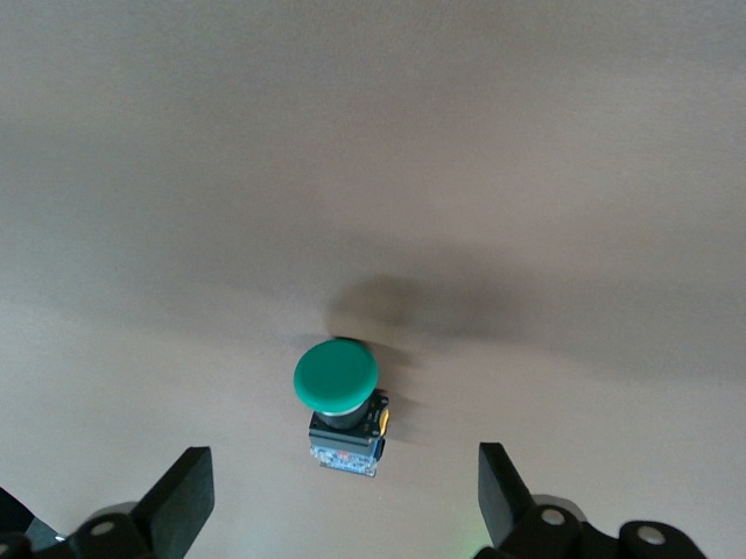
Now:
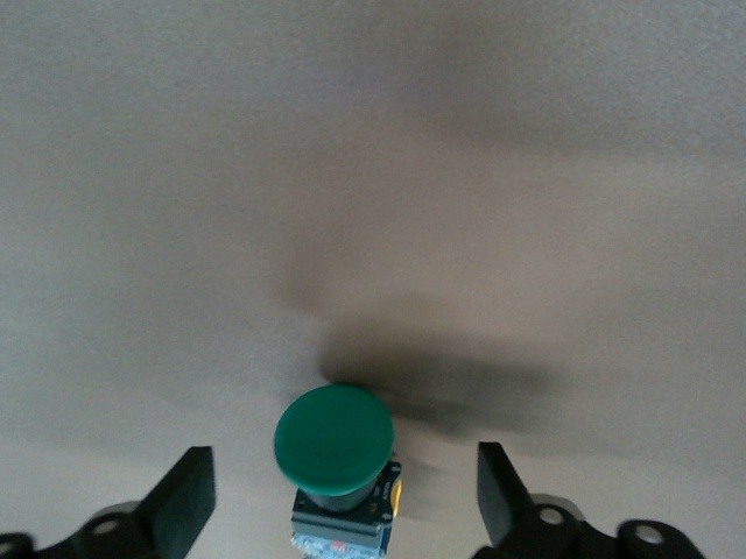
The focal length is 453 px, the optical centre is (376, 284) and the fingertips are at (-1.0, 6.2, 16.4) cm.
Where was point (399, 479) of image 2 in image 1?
[386, 408]
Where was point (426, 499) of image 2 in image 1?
[411, 425]
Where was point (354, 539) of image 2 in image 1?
[354, 449]
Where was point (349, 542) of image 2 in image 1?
[350, 451]
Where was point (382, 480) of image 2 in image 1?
[374, 408]
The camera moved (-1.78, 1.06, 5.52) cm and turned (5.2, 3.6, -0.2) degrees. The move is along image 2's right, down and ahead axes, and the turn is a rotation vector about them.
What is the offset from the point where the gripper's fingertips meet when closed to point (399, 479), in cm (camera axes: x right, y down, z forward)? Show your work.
Match in image 1: (386, 408)
Lens distortion: small
Corrected for the turn = (386, 408) rotated by (-5.2, -3.6, 0.2) degrees = (357, 454)
Parallax in x = 357 - 399 = -42 px
Pixels from centre = 357 - 376 = -19 px
Depth = (focal length * move right - pixels from centre * move ahead) / parallax = (453 * (-1.78) - (-19) * 5.52) / (-42) = (-806.34 - (-104.88)) / (-42) = -701.46 / (-42) = 16.7 cm
Right of the camera = (x - centre x) * depth / focal length = (399 - 376) * 16.7 / 453 = 0.8 cm
Down from the camera = (y - centre y) * depth / focal length = (479 - 284) * 16.7 / 453 = 7.2 cm
From the fingertips = (right, down, depth) - fingertips = (0.8, 7.2, 16.7) - (-1.0, 6.2, 16.4) = (1.8, 1.0, 0.3) cm
Between the fingers? maybe
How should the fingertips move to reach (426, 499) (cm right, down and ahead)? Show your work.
Match in image 1: (411, 425)
Lens distortion: small
Corrected for the turn = (411, 425) rotated by (-5.2, -3.6, 0.2) degrees = (383, 471)
Parallax in x = 383 - 426 = -43 px
Pixels from centre = 383 - 376 = 7 px
Depth = (focal length * move right - pixels from centre * move ahead) / parallax = (453 * (-1.78) - 7 * 5.52) / (-43) = (-806.34 - 38.64) / (-43) = -844.98 / (-43) = 19.7 cm
Right of the camera = (x - centre x) * depth / focal length = (426 - 376) * 19.7 / 453 = 2.2 cm
Down from the camera = (y - centre y) * depth / focal length = (499 - 284) * 19.7 / 453 = 9.3 cm
From the fingertips = (right, down, depth) - fingertips = (2.2, 9.3, 19.7) - (-1.0, 6.2, 16.4) = (3.2, 3.1, 3.3) cm
Between the fingers? no
